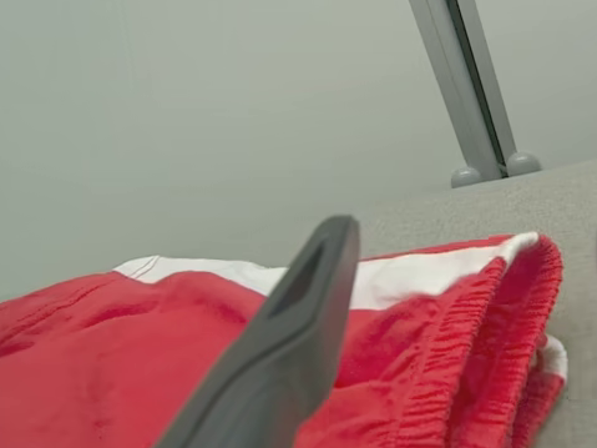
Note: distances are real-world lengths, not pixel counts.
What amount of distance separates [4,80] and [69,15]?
0.459 ft

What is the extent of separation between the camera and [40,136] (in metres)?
0.889

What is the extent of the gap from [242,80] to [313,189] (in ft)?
0.499

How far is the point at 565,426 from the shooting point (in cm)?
20.1

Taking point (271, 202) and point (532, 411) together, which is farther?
point (271, 202)

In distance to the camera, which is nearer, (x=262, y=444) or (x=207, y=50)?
(x=262, y=444)

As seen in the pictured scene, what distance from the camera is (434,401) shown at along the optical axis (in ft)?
0.579

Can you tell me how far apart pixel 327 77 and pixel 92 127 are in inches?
12.51

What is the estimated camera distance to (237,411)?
0.076m

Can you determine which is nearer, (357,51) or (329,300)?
(329,300)

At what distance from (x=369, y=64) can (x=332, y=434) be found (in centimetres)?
54.1

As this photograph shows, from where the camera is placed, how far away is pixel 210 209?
2.825 feet

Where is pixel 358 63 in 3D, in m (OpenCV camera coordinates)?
(0.063, -0.177, 0.677)

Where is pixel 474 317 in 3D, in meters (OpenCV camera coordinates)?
(0.056, 0.031, 0.195)

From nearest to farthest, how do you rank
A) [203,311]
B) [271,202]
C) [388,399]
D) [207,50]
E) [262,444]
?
1. [262,444]
2. [388,399]
3. [203,311]
4. [207,50]
5. [271,202]

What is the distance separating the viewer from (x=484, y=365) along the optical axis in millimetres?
205

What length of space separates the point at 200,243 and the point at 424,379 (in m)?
0.733

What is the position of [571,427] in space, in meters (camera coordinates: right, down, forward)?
(0.093, 0.072, 0.200)

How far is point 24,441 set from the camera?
0.277 meters

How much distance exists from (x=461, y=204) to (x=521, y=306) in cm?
17.5

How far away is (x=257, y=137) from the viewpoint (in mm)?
776

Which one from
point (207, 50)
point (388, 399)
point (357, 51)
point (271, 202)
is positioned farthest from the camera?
point (271, 202)

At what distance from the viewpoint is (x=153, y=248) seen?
93.1 centimetres
